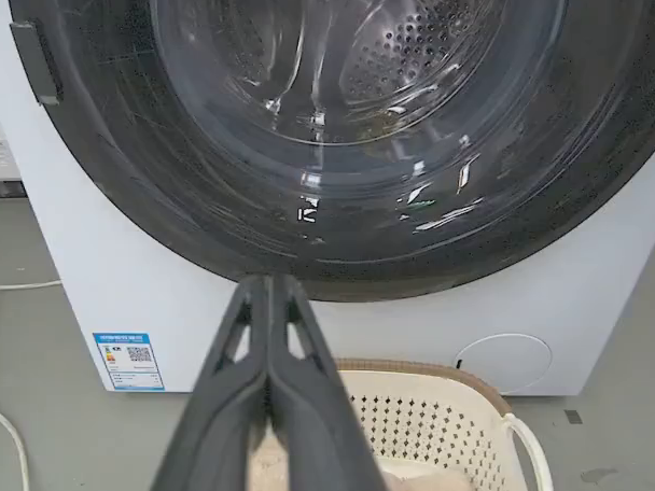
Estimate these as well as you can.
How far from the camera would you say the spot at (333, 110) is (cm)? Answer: Roughly 49.1 cm.
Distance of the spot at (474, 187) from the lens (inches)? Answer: Maybe 17.8 in.
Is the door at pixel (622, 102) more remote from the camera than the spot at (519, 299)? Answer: No.
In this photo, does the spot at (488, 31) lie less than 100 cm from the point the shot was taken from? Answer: Yes.
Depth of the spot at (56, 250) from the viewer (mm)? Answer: Its depth is about 523 mm.
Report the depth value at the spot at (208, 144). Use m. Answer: That's 0.467 m.
